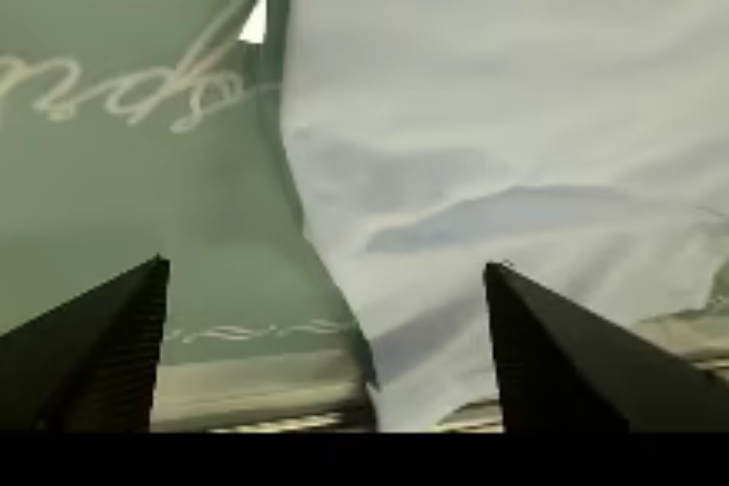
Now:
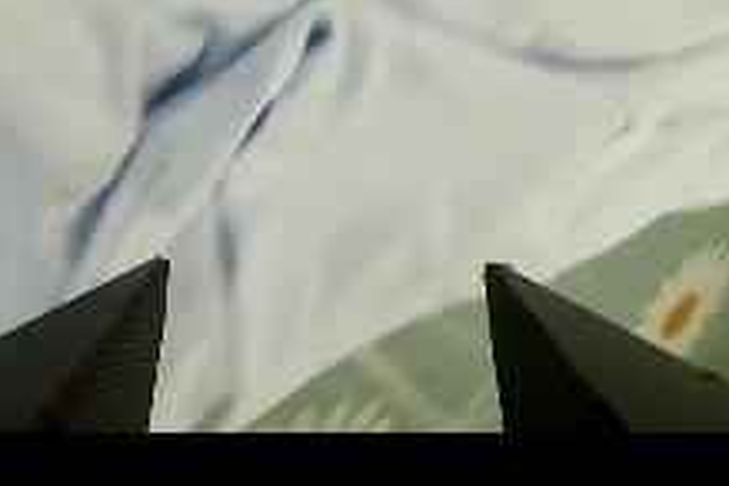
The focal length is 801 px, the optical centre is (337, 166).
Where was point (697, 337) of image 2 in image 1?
out of view
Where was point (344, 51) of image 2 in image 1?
out of view
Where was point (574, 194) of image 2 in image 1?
out of view
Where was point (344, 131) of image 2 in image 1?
out of view
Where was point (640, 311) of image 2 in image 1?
out of view
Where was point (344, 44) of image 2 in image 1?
out of view
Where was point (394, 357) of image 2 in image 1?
out of view
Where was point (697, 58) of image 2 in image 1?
out of view
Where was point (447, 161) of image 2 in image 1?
out of view
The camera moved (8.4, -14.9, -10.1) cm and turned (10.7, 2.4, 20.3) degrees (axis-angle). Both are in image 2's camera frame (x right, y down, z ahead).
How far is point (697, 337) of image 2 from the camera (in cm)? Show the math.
In image 1: out of view, so can't triangulate
Depth ≈ 54.7 cm
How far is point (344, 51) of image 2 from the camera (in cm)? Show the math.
In image 1: out of view, so can't triangulate
Depth ≈ 25.4 cm
